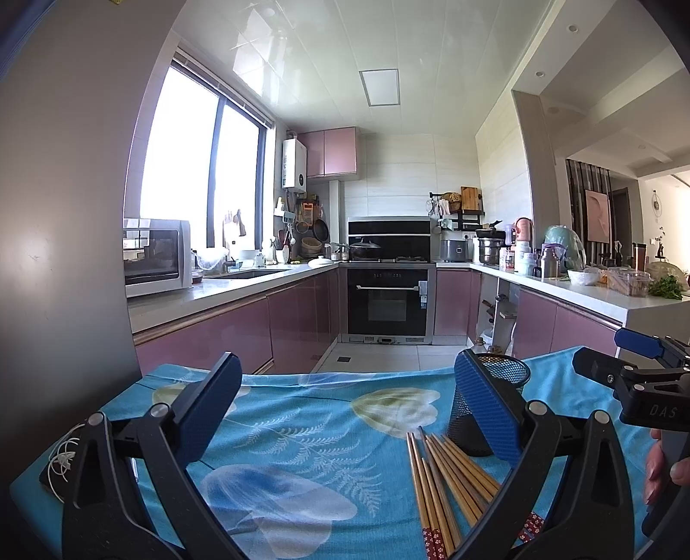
The distance from the camera to the spot at pixel (384, 210) comes out to 2.93 m.
From the lens, the spot at pixel (388, 171) is about 2.87 m away.
Between the spot at pixel (410, 460) and the spot at pixel (394, 198), the one closer to the camera is the spot at pixel (410, 460).
